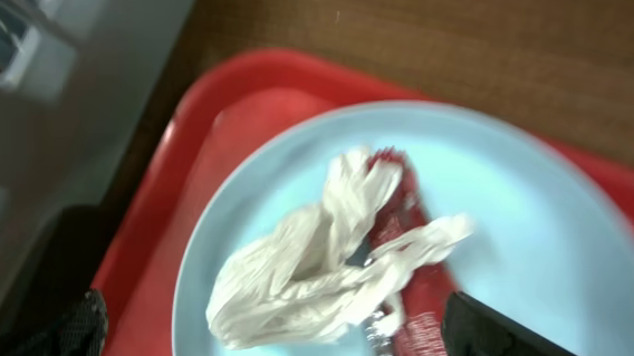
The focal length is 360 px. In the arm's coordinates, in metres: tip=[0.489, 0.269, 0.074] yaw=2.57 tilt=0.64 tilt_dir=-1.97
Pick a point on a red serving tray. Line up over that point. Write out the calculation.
Red serving tray: at (272, 87)
Going straight down, the gripper lands at: (289, 287)
Offset right in the image: about -0.010 m
Offset up in the image: about 0.096 m
Image right, in the arm's axes = (cos(yaw), sin(yaw)) = (cos(2.57), sin(2.57)) = (-0.841, 0.541)
Image up, in the arm's axes = (-sin(yaw), cos(yaw)) = (-0.541, -0.841)
Move = offset right * image right + offset up * image up = -0.010 * (-0.841, 0.541) + 0.096 * (-0.541, -0.841) = (-0.044, -0.086) m
Target = tip + move = (0.489, 0.269) + (-0.044, -0.086) = (0.445, 0.183) m
Length of the move = sqrt((-0.044)^2 + (-0.086)^2) = 0.097 m
Already lined up (within 0.02 m)? 0.097 >= 0.02, so no
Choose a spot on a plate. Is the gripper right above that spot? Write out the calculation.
Plate: at (543, 263)
Going straight down, the gripper lands at: (289, 287)
Offset right in the image: about 0.103 m
Offset up in the image: about 0.009 m
Image right, in the arm's axes = (cos(yaw), sin(yaw)) = (cos(2.57), sin(2.57)) = (-0.841, 0.541)
Image up, in the arm's axes = (-sin(yaw), cos(yaw)) = (-0.541, -0.841)
Move = offset right * image right + offset up * image up = 0.103 * (-0.841, 0.541) + 0.009 * (-0.541, -0.841) = (-0.091, 0.048) m
Target = tip + move = (0.489, 0.269) + (-0.091, 0.048) = (0.398, 0.317) m
Length of the move = sqrt((-0.091)^2 + 0.048^2) = 0.103 m
Lined up (within 0.02 m)? 0.103 >= 0.02, so no
